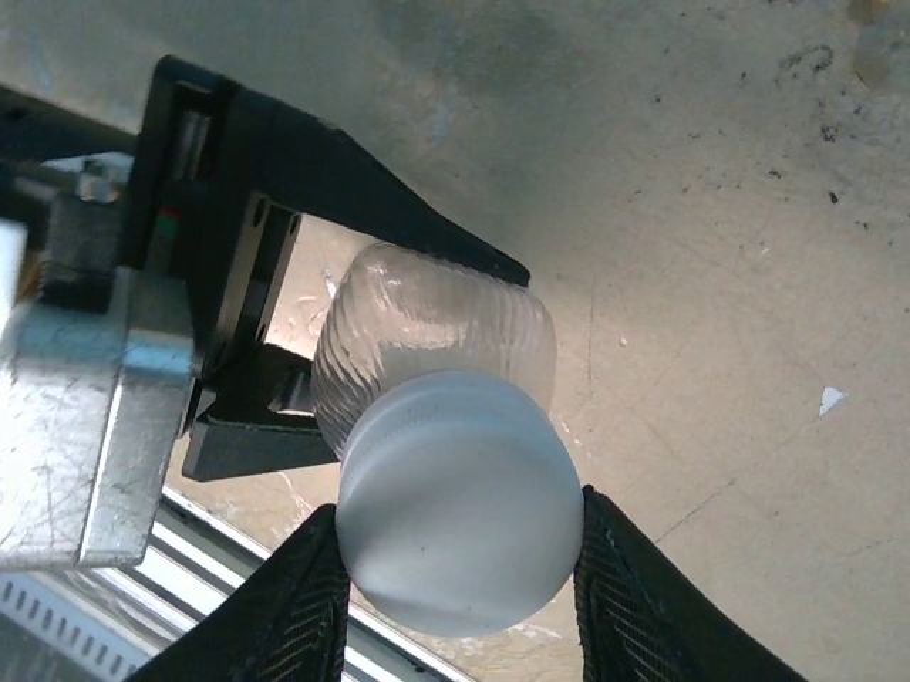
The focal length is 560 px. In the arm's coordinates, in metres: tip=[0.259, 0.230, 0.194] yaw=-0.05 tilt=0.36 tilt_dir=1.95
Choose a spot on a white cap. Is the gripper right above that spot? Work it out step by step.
White cap: at (455, 483)
Where the gripper would land: (524, 344)
Error right in the picture ≈ -0.001 m
Error up in the picture ≈ 0.012 m (measured in the arm's xy plane; from this camera angle, the point appears below the landing spot)
Picture right, in the arm's axes = (cos(yaw), sin(yaw)) = (cos(-0.05), sin(-0.05)) = (0.999, -0.050)
Picture up, in the arm's axes = (-sin(yaw), cos(yaw)) = (0.050, 0.999)
Move = error right × picture right + error up × picture up = -0.001 × (0.999, -0.050) + 0.012 × (0.050, 0.999) = (0.000, 0.012) m
Goal = tip + move = (0.259, 0.230) + (0.000, 0.012) = (0.259, 0.242) m
Distance to move = √(0.000² + 0.012²) = 0.012 m
Lined up (within 0.02 m)? 0.012 < 0.02, so yes
